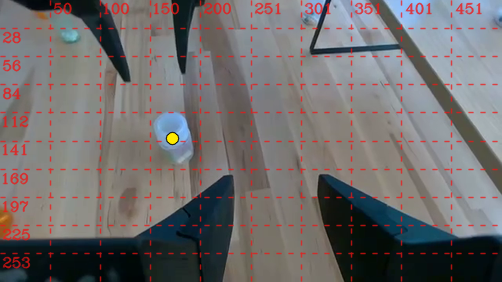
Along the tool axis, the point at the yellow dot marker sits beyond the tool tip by 138 mm.
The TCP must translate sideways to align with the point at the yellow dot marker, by 91 mm left.
